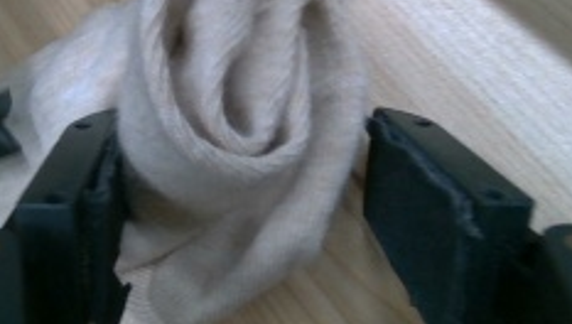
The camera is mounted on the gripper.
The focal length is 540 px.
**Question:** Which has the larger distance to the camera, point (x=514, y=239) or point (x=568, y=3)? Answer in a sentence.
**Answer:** Point (x=568, y=3) sits farther back.

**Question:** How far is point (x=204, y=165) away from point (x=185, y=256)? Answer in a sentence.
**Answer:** It's about 24 millimeters.

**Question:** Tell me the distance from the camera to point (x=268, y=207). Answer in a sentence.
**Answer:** It's roughly 80 millimeters from the lens.

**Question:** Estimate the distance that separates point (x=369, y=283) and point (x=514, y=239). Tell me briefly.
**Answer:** Around 46 millimeters, point to point.

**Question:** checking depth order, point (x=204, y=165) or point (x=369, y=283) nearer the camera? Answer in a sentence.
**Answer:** The closer one is point (x=204, y=165).

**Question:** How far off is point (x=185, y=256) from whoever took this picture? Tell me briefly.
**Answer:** Looks like 83 millimeters.

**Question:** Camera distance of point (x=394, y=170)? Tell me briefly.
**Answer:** Maybe 86 millimeters.

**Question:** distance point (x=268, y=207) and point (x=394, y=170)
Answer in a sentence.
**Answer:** That's roughly 20 millimeters.

